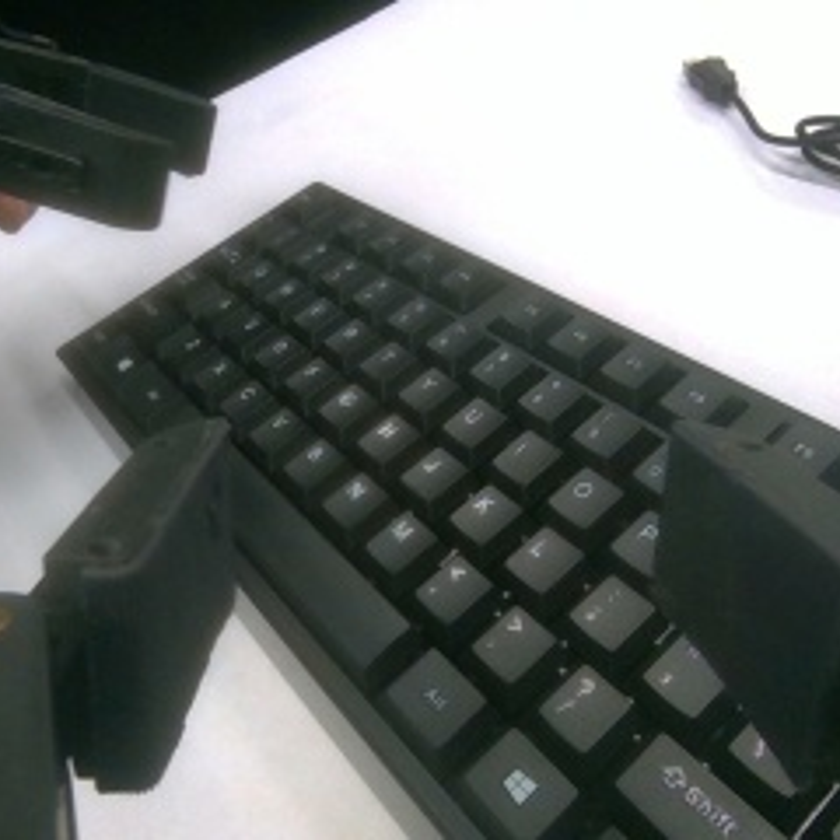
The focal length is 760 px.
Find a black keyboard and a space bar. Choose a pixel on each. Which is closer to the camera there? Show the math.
Black keyboard: pixel (453, 411), depth ≈ 20.7 cm
Space bar: pixel (355, 621), depth ≈ 17.0 cm
Compare the depths: 17.0 < 20.7
Answer: space bar
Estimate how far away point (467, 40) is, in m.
0.417
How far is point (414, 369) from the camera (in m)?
0.219
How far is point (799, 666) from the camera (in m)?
0.072
